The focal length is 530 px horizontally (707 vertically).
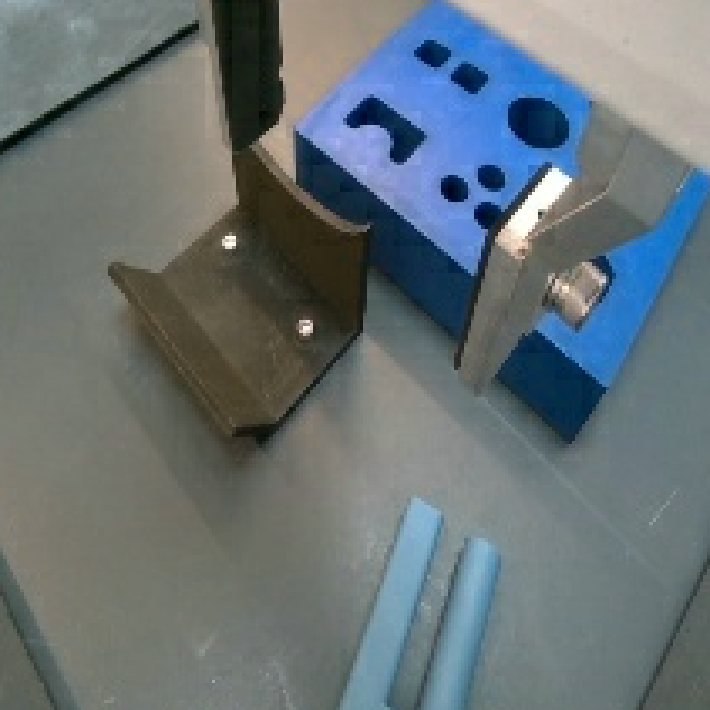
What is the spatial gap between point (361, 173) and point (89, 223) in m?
0.20

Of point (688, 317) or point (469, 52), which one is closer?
point (688, 317)

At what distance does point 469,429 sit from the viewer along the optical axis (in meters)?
0.32

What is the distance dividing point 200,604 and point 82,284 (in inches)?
7.39

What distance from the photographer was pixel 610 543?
0.972 ft

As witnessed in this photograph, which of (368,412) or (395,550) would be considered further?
(368,412)

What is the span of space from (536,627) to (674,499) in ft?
0.34

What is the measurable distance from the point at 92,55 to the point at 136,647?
1.173 ft

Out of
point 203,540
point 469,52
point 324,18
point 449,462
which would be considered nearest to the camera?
point 203,540

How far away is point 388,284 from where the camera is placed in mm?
362

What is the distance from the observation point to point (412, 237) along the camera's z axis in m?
0.32

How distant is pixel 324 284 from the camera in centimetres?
33.7

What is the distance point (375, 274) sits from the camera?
365 mm

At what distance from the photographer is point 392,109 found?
0.36 meters

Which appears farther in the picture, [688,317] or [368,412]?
[688,317]

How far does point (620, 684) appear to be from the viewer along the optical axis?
0.27 meters

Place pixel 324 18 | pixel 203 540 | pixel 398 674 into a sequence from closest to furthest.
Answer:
pixel 398 674
pixel 203 540
pixel 324 18

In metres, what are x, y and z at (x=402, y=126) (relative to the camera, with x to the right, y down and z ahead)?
(0.033, -0.120, 0.364)

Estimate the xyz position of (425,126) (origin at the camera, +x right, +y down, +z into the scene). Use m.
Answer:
(0.048, -0.118, 0.357)

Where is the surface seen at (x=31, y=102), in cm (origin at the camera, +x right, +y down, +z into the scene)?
(-26.0, -15.2, 40.1)

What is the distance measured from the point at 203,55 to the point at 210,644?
37.4 centimetres

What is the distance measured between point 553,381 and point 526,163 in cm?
11.4

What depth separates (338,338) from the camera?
1.096ft
